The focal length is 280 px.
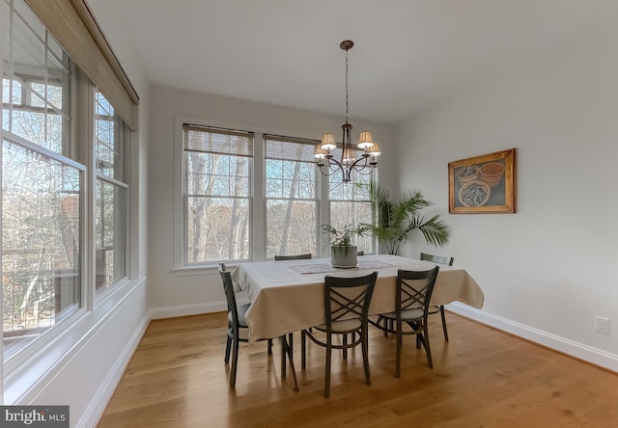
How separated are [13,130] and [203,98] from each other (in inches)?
109

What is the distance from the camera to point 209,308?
12.0 ft

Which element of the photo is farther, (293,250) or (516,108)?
(293,250)

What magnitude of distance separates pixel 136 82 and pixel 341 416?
3.38m

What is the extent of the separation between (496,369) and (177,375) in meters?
2.62

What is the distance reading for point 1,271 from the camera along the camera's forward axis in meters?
0.97

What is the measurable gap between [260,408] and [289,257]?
1.49m

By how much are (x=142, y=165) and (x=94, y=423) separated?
231 cm

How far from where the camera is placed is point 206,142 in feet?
12.2

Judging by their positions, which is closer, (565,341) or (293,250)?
(565,341)

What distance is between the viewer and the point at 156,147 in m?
3.47

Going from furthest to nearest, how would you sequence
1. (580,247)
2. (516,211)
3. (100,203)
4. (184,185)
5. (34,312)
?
(184,185) > (516,211) > (580,247) > (100,203) > (34,312)

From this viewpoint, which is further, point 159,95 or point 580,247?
point 159,95

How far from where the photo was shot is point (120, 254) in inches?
103

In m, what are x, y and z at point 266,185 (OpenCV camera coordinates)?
(-0.62, -0.41, 4.00)

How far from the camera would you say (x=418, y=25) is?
2391 mm

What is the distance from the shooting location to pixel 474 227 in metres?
3.49

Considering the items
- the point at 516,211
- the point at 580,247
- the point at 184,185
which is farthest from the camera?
the point at 184,185

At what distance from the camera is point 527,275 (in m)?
2.95

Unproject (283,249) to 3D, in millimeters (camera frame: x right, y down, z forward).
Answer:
(-379, 521, 4098)

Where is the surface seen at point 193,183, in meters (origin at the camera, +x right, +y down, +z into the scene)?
(-1.53, -0.40, 3.67)

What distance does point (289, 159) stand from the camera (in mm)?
4137

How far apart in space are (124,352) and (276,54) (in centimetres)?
307
